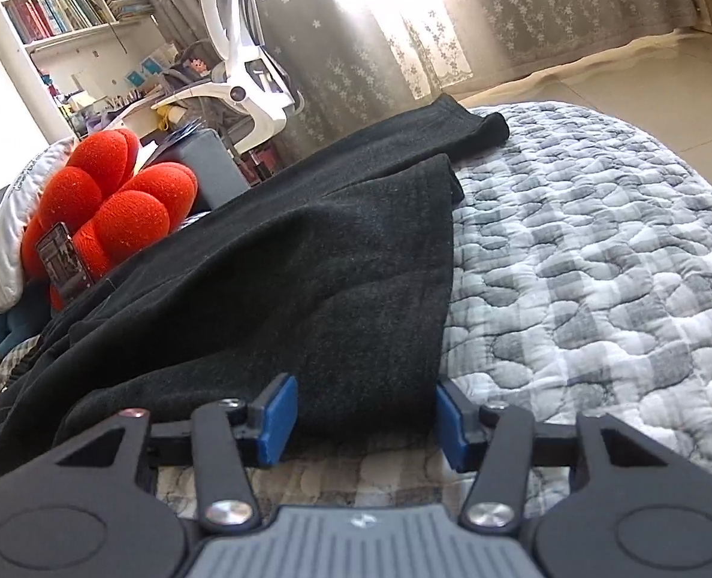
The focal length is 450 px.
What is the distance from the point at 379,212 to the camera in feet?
0.754

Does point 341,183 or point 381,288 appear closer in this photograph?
point 381,288

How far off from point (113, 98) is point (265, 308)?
209.9cm

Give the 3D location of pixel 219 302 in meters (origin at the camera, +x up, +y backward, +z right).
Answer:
(-0.008, -0.238, -0.075)

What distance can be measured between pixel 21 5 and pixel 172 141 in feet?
4.187

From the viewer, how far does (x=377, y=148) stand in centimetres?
44.8

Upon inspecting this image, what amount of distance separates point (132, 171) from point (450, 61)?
1.528 m

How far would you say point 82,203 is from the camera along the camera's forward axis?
0.673 meters

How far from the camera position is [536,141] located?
1.079 ft

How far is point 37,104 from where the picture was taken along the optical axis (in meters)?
1.289

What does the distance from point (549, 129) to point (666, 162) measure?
0.411ft

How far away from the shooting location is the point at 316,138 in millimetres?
2121

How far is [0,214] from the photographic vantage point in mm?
682

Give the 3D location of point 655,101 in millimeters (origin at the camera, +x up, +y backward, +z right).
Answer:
(597, -1104, 963)

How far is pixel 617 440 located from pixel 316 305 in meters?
0.143

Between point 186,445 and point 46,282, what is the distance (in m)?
0.986

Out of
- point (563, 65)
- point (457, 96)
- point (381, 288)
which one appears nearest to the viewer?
point (381, 288)

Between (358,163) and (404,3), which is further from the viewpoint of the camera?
(404,3)

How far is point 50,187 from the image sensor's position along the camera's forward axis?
645 mm

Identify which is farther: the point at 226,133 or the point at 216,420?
the point at 226,133

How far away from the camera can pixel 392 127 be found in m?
0.489

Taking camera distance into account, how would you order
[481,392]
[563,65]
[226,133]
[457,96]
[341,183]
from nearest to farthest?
[481,392], [341,183], [226,133], [563,65], [457,96]

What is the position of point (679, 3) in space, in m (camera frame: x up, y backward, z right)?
(1.266, -1.284, 1.449)
